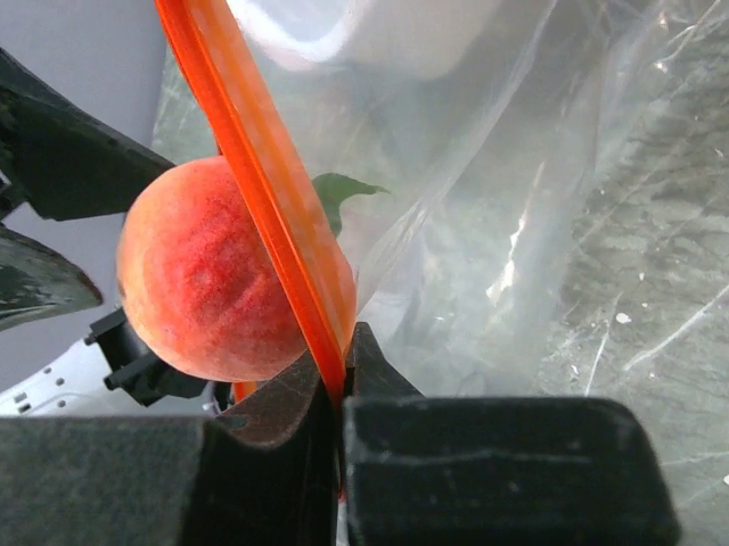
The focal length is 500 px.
distance from camera to the point at (9,40) ... 20 inches
camera-nearest of the point at (464,109) and the point at (246,92) ... the point at (246,92)
farther item, the zipper at pixel (261,159) vs the fruit at pixel (204,280) ... the fruit
the point at (706,141) vs the point at (125,379) farther ... the point at (125,379)
camera range to the point at (663,246) ... 12 inches
the point at (706,141) → the zipper at pixel (261,159) length ... 11 inches
the point at (629,319) camera range ... 12 inches
distance between the fruit at pixel (204,280) and the point at (629,319) ... 11 inches
